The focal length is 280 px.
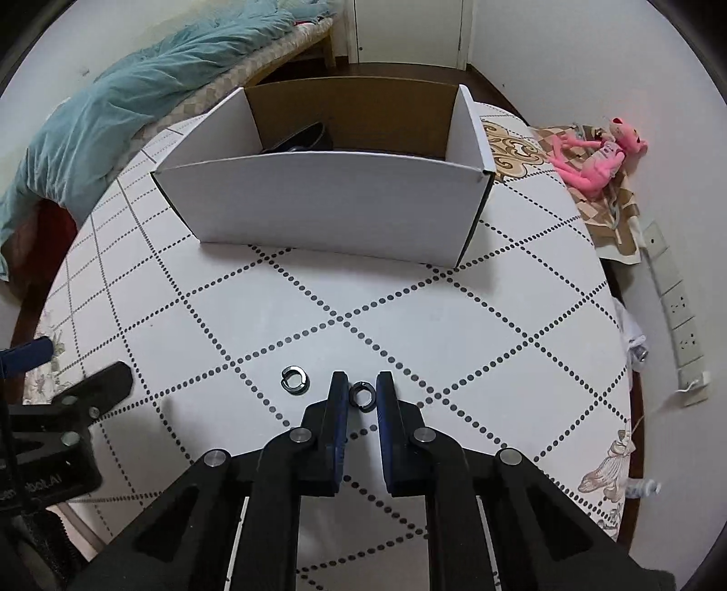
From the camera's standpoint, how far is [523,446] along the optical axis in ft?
0.364

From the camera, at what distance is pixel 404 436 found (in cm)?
8.1

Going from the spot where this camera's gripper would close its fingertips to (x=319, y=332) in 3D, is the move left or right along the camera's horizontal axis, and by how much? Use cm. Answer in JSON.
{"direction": "left", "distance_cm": 2.3}

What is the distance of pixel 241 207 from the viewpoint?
0.138 metres

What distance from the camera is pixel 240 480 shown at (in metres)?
0.064

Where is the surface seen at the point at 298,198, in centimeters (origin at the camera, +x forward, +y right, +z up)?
(12.8, -3.1, 5.4)

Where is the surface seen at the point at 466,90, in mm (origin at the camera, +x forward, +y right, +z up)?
(137, 71, 148)

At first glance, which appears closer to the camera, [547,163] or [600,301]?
[600,301]

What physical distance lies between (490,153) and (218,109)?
0.185 metres

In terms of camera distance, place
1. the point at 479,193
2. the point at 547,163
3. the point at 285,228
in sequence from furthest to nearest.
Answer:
the point at 547,163 > the point at 285,228 > the point at 479,193

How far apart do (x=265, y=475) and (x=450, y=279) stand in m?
0.134

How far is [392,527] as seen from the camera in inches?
3.90

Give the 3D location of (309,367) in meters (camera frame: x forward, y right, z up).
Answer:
(0.136, -0.026, -0.029)

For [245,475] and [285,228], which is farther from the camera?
[285,228]

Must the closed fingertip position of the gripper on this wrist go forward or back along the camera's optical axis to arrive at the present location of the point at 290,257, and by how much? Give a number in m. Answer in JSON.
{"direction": "forward", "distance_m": 0.037}

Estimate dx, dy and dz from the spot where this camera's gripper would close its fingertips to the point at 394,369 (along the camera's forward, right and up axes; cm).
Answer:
(0.4, 1.5, 0.7)

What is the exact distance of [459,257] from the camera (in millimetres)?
147

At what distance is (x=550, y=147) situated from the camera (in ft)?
1.901

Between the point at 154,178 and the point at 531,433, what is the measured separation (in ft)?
0.821

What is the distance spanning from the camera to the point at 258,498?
5.2 centimetres

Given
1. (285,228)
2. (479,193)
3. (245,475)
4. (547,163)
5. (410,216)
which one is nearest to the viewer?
(245,475)

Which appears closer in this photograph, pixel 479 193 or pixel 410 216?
pixel 479 193

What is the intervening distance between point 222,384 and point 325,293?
0.249 ft

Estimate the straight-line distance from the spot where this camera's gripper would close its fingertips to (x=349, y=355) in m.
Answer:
0.018

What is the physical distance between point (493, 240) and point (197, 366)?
0.646ft

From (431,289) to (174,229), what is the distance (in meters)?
0.203

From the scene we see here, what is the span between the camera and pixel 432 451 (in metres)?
0.071
